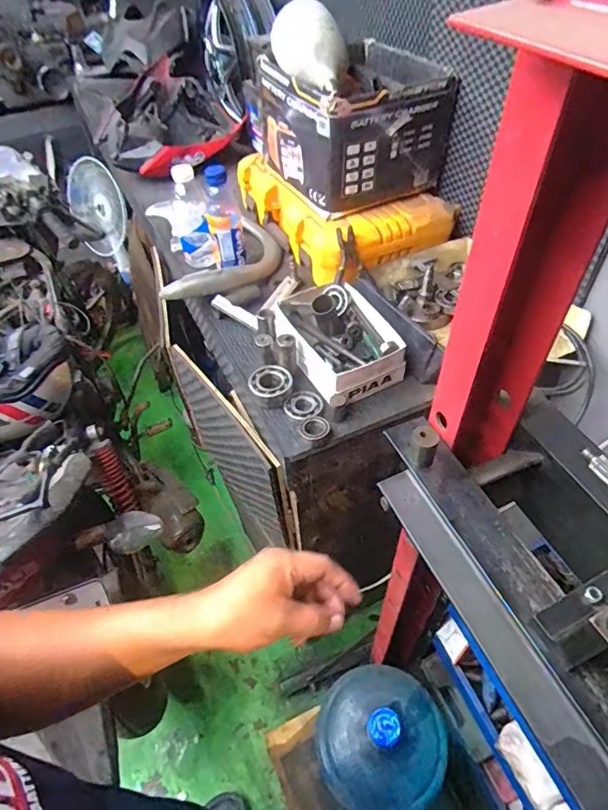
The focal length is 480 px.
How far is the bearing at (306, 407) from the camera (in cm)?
76.9
